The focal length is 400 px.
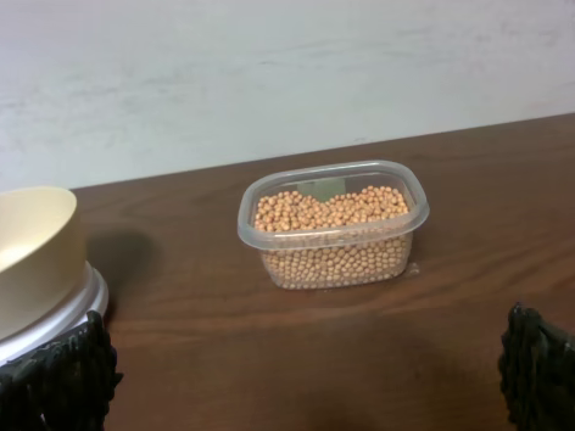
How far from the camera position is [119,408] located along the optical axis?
286mm

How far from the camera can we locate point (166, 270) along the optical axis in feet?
1.377

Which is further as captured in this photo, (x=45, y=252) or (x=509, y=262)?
(x=509, y=262)

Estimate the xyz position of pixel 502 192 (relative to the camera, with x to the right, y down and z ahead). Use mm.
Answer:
(240, -25, 431)

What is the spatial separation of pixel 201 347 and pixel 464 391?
0.196 meters

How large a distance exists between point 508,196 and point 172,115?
0.457 m

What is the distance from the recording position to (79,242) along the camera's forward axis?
34.0 centimetres

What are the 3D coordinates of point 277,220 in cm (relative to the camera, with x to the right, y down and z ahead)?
(-0.9, 0.5, 34.8)

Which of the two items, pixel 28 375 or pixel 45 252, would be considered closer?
pixel 28 375

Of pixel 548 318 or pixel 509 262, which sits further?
pixel 509 262

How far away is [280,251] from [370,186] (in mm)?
121

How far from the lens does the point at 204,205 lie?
0.530 m

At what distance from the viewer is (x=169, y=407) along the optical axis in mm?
280

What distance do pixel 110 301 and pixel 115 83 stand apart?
1.051 ft

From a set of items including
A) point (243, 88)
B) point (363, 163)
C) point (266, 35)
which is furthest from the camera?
point (243, 88)

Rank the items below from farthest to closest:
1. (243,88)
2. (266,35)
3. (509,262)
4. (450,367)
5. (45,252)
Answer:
(243,88), (266,35), (509,262), (45,252), (450,367)

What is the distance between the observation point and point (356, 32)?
529 mm

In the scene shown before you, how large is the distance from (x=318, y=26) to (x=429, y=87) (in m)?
0.184

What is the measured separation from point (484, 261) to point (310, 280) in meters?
0.157

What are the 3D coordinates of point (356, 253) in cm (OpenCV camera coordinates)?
(5.6, 3.1, 31.7)

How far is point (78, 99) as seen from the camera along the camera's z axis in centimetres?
56.5

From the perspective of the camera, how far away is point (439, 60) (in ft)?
1.804

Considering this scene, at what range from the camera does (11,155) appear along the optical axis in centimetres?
60.5
